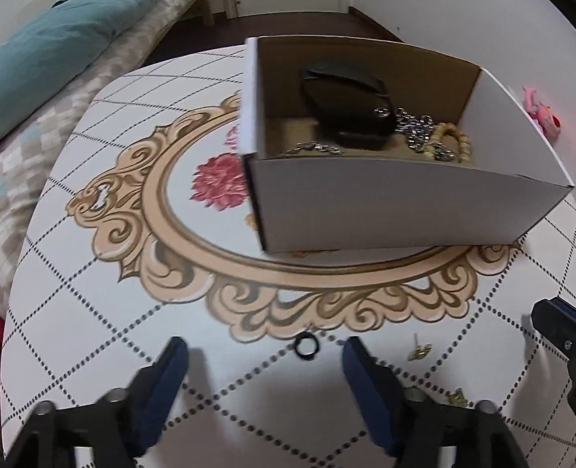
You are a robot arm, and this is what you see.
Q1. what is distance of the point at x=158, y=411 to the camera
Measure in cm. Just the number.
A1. 6.7

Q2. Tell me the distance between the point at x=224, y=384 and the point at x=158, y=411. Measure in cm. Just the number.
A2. 4.9

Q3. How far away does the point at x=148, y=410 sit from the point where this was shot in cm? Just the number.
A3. 6.2

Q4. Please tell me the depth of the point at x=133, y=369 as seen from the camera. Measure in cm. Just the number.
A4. 11.4

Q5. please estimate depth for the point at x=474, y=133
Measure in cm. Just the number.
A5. 17.7

